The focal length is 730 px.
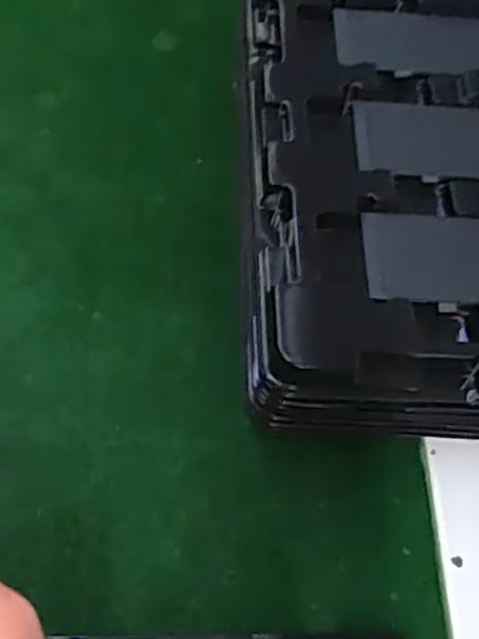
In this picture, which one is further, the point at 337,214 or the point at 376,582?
the point at 337,214

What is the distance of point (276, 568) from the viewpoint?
237 mm

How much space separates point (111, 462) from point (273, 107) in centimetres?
15.0

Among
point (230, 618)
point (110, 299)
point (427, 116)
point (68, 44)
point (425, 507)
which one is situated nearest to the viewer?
point (230, 618)

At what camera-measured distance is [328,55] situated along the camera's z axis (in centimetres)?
31.9

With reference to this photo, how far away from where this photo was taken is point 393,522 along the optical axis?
9.89 inches

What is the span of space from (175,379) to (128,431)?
1.11 inches

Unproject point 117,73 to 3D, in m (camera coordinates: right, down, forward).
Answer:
(-0.057, -0.110, 0.353)

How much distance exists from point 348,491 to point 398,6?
220 millimetres

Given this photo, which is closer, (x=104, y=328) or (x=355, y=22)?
(x=104, y=328)

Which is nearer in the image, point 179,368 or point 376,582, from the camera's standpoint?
point 376,582

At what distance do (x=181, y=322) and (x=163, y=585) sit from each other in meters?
0.10

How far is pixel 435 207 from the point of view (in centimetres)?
28.5

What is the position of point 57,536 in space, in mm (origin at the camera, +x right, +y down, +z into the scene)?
(-60, 72, 231)

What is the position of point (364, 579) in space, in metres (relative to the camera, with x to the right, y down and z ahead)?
(0.042, 0.087, 0.239)

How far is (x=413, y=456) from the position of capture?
26.4 cm

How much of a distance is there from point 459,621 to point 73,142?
9.61 inches

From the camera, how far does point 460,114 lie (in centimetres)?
31.5

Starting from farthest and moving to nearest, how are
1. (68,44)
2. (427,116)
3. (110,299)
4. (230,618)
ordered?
(68,44), (427,116), (110,299), (230,618)

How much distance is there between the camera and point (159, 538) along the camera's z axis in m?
0.24

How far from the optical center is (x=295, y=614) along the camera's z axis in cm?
22.9

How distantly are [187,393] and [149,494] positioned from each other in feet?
0.14

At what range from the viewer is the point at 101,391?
0.26 m
